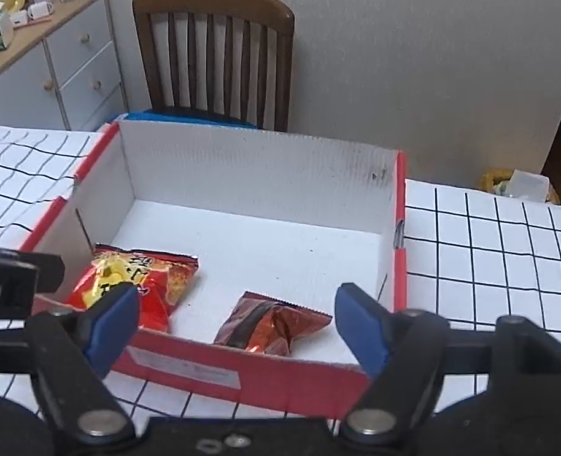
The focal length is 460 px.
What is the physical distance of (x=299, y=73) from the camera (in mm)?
1149

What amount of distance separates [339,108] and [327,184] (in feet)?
2.731

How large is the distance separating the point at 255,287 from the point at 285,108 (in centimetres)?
74.6

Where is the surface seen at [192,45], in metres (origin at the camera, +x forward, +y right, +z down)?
(1.109, -0.226, -0.476)

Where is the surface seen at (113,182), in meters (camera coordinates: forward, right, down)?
(0.433, -0.166, -0.044)

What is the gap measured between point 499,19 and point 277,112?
61.4 cm

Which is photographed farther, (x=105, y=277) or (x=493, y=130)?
(x=493, y=130)

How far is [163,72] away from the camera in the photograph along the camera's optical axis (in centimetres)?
118.1

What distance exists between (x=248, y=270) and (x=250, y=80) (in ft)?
2.628

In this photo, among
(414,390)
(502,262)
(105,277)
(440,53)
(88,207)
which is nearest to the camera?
(414,390)

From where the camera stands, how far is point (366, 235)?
46.1 centimetres

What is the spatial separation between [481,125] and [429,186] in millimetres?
788

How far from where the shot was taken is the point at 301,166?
422mm

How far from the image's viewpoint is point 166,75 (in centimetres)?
118.7

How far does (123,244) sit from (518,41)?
1.042 m

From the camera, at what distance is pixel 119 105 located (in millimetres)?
1225

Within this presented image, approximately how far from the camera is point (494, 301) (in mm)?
406

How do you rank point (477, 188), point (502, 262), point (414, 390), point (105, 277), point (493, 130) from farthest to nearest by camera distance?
point (477, 188), point (493, 130), point (502, 262), point (105, 277), point (414, 390)

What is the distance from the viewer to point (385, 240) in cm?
41.9

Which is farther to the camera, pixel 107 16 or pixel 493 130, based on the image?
pixel 493 130

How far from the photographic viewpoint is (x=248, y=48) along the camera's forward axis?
3.462 feet

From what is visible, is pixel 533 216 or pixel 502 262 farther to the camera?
pixel 533 216

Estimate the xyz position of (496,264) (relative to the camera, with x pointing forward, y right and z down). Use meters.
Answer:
(0.437, 0.225, 0.042)
